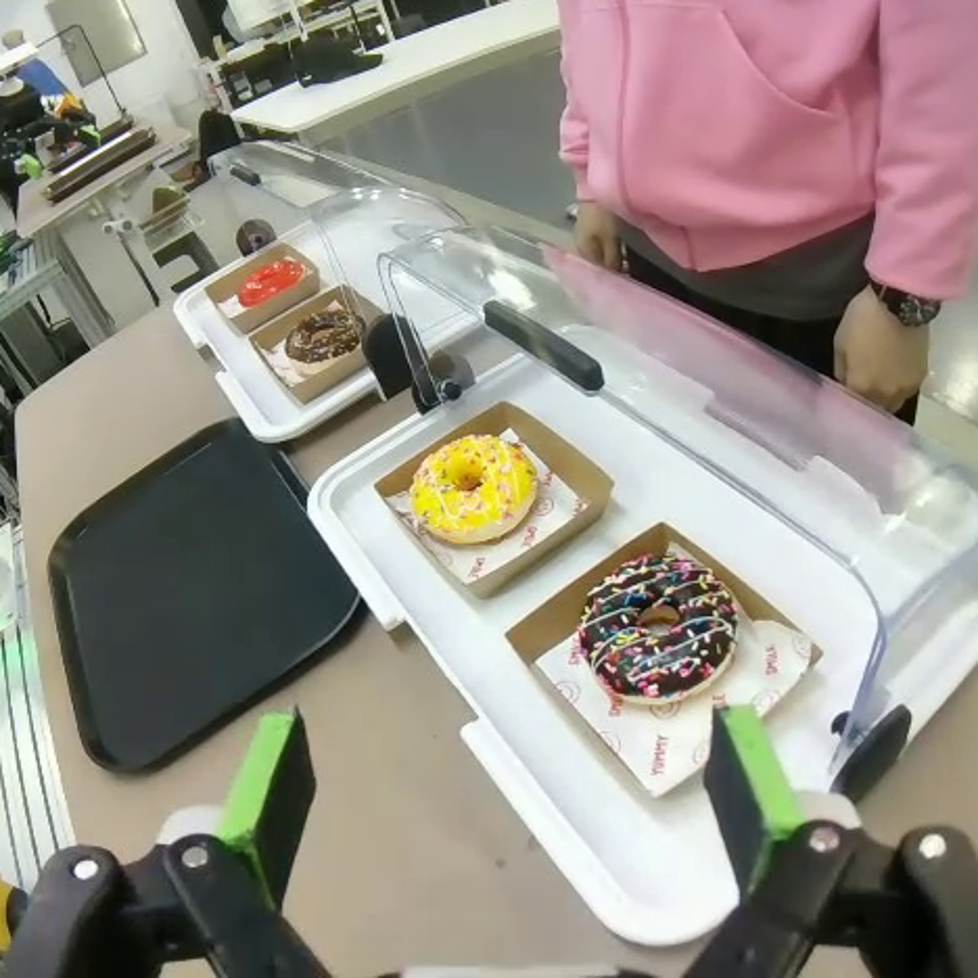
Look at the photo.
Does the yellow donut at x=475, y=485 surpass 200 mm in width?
no
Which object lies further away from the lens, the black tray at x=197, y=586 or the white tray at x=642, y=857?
the black tray
